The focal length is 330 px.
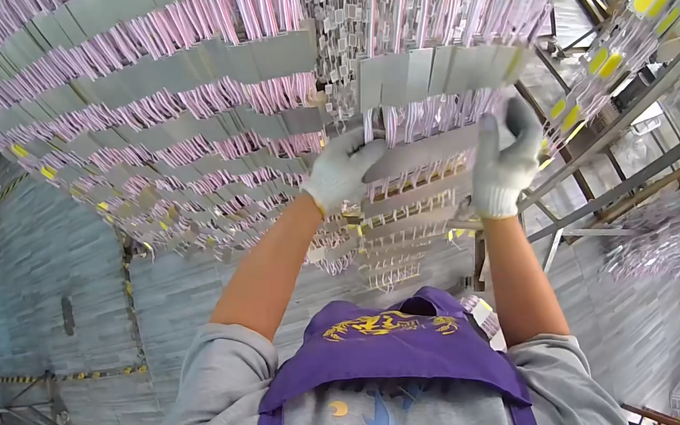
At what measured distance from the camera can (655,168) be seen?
0.559 m

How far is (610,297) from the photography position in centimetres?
126.3

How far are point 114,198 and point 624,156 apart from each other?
2.786 meters

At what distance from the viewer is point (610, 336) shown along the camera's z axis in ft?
3.934

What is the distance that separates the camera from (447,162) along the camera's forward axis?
58.9 centimetres

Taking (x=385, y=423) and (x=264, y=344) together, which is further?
(x=264, y=344)

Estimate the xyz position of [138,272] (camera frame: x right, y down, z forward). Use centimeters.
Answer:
(-103.7, 29.9, 140.3)

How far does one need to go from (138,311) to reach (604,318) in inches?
95.64

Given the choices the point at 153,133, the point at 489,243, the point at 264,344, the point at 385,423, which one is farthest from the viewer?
the point at 153,133

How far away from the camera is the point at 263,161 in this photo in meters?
0.687

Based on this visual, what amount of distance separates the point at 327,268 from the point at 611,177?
1770 mm

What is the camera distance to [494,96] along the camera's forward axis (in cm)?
44.6

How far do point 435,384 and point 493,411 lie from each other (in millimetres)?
58

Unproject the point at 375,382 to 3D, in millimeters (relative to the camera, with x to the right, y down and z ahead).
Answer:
(27, 145, 248)

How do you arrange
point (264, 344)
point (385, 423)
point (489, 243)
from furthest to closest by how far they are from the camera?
point (489, 243) > point (264, 344) > point (385, 423)

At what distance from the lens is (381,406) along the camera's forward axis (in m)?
0.223

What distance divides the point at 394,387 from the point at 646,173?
887 millimetres

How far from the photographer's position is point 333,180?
1.378ft

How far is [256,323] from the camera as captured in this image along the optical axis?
0.357 metres

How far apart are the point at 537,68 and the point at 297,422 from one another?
231.3 centimetres

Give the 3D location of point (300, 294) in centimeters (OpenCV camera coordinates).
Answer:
(-18.9, 38.0, 147.4)

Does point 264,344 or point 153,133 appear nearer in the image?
point 264,344
